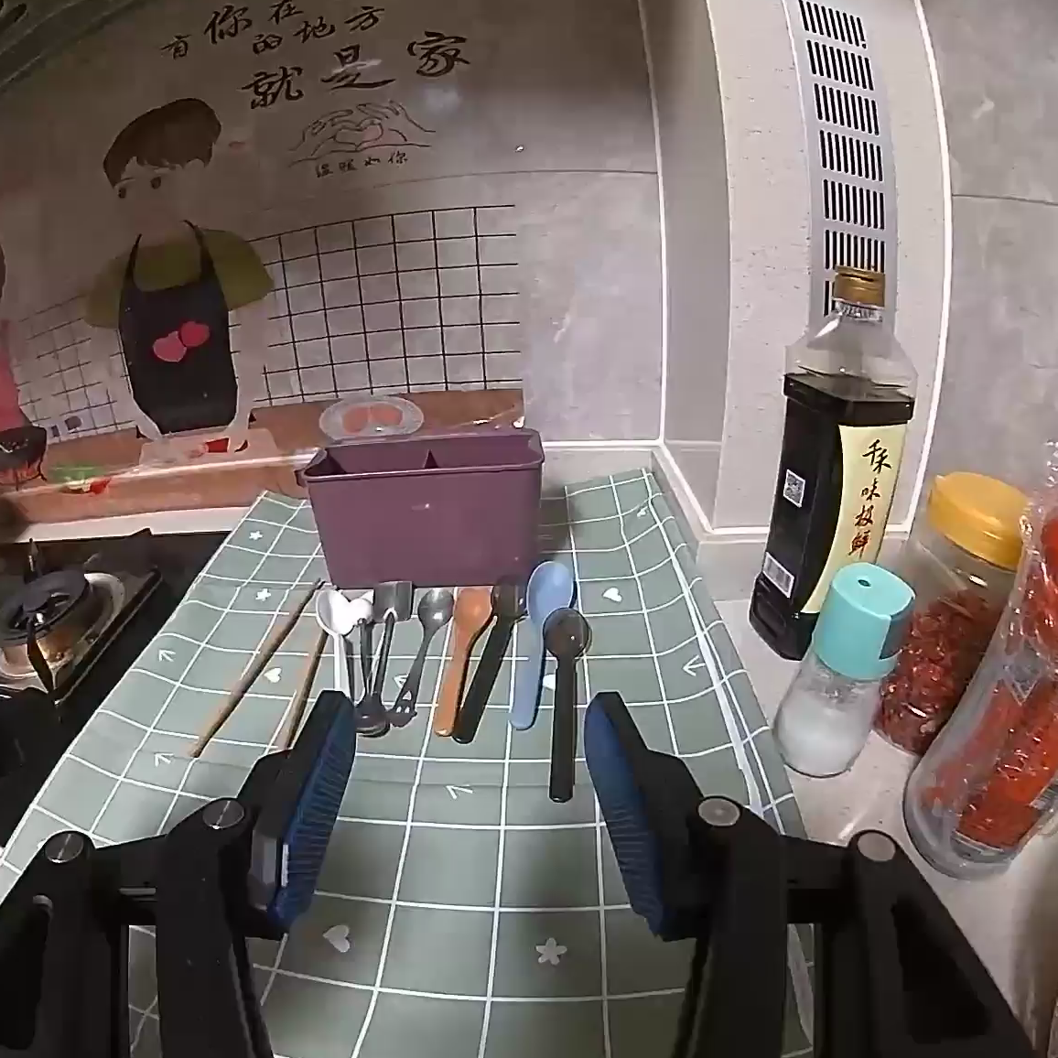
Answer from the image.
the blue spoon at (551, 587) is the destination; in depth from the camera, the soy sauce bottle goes farther
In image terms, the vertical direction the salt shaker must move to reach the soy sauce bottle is up.
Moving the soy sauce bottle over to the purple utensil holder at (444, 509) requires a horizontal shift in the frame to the left.
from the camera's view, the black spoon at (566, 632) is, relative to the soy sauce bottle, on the left.
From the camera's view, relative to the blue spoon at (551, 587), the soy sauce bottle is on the right.
